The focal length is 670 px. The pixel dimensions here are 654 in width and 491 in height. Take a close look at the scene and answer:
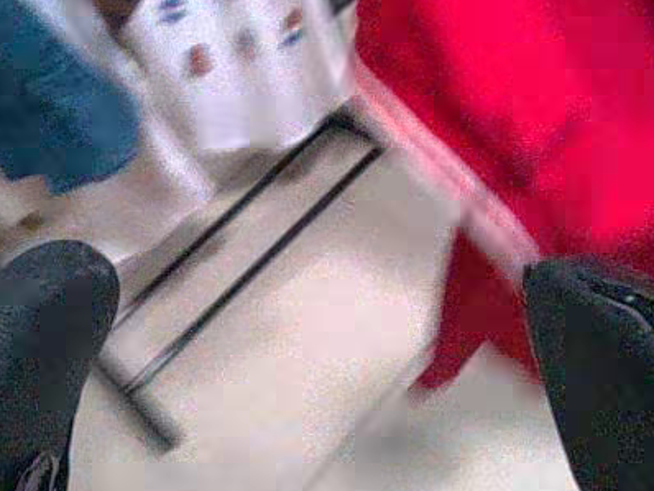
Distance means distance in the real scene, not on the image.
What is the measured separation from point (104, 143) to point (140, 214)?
0.243 metres

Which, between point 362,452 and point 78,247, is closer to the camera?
point 78,247

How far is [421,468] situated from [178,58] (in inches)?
25.91

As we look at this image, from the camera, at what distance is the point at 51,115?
2.237ft

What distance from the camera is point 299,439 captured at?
94.4 centimetres

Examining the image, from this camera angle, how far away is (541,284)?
0.320 feet

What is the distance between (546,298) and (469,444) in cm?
84.3

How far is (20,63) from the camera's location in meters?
0.637

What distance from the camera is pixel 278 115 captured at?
3.357 feet

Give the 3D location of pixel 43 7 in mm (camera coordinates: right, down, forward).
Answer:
(-292, -246, 653)

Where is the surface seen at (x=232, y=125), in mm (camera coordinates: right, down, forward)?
(-153, -193, 1061)

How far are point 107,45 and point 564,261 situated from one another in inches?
27.67

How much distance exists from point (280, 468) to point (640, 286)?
901 millimetres

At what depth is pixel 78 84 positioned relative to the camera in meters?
0.661

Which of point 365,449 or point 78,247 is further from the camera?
point 365,449

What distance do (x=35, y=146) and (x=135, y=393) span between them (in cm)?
46.6

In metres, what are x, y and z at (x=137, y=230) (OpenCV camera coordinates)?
(-0.273, -0.021, 0.937)

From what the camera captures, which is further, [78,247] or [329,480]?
[329,480]

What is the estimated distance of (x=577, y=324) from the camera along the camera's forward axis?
0.088 metres

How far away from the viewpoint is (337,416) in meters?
0.950

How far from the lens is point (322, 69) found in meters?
0.988
